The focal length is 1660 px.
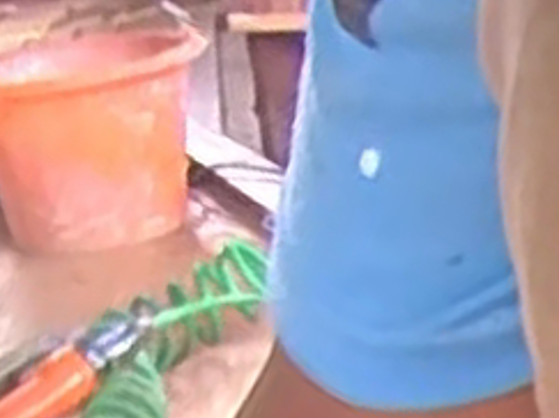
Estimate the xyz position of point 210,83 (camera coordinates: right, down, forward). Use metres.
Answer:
(-0.091, -0.166, 2.198)

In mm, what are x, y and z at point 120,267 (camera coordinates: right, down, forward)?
(-145, 54, 1514)

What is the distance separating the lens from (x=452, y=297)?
0.285 metres

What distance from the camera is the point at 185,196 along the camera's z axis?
5.791 ft

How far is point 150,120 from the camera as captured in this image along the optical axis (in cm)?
162.4

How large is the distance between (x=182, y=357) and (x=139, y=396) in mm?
142

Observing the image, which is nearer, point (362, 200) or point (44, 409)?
point (362, 200)

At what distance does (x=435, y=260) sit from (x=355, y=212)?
0.018 meters

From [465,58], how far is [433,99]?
11 mm

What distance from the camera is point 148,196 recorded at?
1698mm

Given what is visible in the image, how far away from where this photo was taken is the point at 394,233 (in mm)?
287

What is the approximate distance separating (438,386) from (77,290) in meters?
1.151

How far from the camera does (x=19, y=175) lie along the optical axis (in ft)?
5.143

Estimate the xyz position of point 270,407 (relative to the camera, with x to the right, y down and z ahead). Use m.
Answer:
(-0.002, 0.041, 0.342)

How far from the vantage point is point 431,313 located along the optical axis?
287 mm

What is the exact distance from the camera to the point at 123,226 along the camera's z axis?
1.677 metres

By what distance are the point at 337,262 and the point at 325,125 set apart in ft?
0.084

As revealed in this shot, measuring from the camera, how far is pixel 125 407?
1.095 metres

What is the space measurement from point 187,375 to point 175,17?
1.911 feet
